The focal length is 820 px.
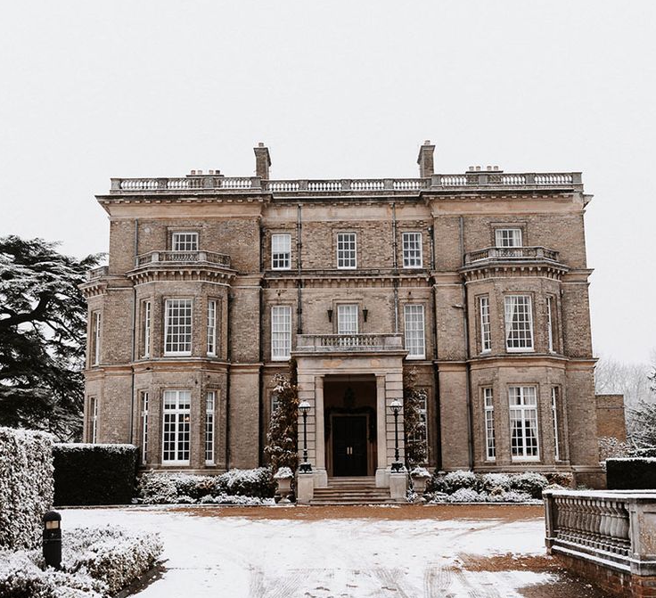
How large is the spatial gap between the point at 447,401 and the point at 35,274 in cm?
2058

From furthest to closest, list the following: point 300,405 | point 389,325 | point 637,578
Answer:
point 389,325 → point 300,405 → point 637,578

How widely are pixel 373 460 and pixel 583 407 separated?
30.0 feet

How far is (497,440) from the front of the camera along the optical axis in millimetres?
32898

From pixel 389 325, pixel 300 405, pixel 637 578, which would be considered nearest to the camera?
pixel 637 578

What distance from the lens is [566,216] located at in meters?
36.1

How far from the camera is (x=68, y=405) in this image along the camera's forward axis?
41008 millimetres

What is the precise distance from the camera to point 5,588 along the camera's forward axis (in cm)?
998

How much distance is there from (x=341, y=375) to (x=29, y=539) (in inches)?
775

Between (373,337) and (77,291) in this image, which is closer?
(373,337)

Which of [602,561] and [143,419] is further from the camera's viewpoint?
[143,419]

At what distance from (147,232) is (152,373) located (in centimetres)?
655

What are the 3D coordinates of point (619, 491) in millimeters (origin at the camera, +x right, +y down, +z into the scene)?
(4172, 2752, 11672)

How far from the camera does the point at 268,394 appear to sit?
115 feet

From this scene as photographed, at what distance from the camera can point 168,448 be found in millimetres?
33199

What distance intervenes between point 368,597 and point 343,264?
25.6 m

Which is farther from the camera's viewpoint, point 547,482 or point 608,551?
point 547,482

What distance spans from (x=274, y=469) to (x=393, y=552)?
53.1 feet

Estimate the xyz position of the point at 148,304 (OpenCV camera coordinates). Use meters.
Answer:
(-7.59, 0.23, 34.43)

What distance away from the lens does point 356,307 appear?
3613 cm

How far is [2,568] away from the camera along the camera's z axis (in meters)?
10.3

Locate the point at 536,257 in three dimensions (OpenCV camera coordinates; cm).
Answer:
(865, -174, 3396)

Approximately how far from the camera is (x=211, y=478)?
1277 inches
